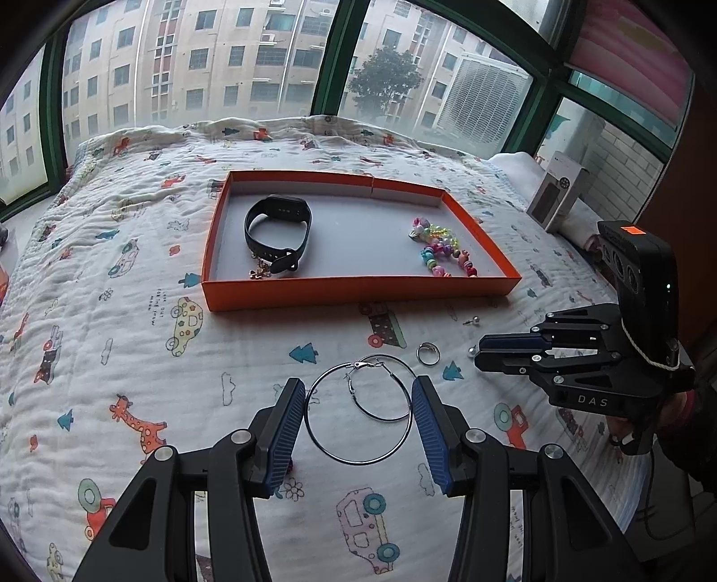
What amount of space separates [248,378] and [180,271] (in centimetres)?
11.9

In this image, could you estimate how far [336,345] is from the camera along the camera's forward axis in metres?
0.190

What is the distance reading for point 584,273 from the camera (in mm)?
417

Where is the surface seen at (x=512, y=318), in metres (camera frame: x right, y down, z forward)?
(0.162, 0.008, 0.259)

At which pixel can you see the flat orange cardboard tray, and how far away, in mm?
(358, 293), 210 mm

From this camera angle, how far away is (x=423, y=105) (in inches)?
20.51

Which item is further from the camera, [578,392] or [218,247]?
[218,247]

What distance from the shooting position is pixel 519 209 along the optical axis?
52.2 cm

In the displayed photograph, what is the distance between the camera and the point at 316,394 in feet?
0.536

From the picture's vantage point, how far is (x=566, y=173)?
1.287 ft

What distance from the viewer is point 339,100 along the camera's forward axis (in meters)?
0.436

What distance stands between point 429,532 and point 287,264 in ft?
0.712

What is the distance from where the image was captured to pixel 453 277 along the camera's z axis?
224 millimetres

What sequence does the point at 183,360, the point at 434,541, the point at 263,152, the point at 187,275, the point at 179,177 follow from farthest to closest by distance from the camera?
the point at 263,152 > the point at 179,177 > the point at 187,275 > the point at 183,360 > the point at 434,541

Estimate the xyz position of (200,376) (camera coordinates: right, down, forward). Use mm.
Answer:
(-100, 41, 150)

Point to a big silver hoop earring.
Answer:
[358,414]

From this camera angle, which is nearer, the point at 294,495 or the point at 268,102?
the point at 294,495

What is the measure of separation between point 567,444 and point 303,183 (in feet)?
1.305

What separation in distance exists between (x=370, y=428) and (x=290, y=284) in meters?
0.107
